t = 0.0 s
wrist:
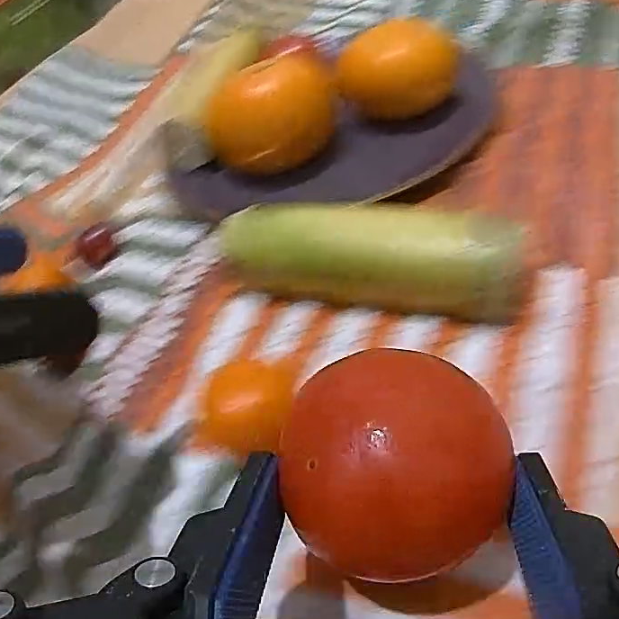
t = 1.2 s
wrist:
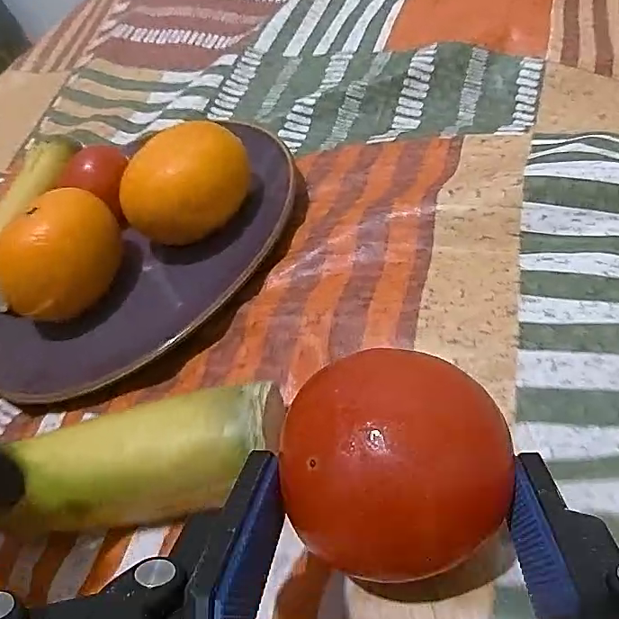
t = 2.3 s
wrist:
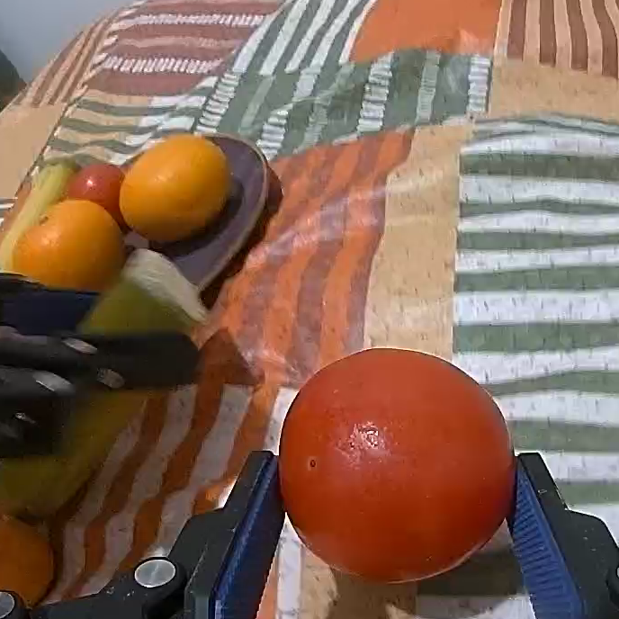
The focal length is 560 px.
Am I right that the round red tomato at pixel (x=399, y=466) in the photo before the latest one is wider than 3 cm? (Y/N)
Y
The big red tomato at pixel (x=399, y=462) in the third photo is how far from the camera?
approx. 9.6 cm
